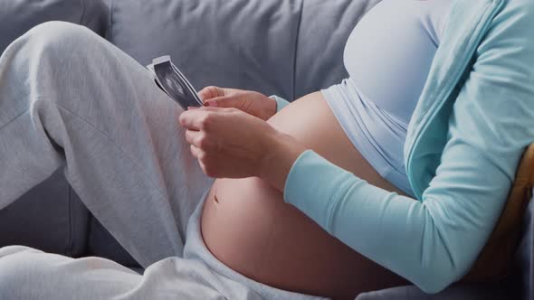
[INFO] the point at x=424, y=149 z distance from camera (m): 1.19
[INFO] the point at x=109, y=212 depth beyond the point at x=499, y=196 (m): 0.25
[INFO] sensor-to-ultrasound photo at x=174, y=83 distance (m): 1.34
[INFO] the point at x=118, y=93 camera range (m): 1.37
